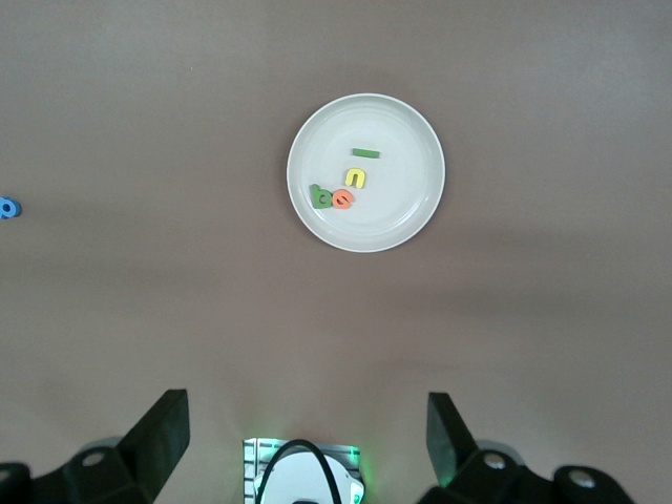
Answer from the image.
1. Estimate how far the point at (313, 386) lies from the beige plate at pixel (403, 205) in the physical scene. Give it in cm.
31.7
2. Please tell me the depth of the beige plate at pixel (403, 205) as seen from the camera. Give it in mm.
536
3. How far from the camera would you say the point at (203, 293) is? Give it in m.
0.590
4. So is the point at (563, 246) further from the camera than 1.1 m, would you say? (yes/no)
no
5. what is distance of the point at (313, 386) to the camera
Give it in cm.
63.7
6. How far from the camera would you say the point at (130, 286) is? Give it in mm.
590
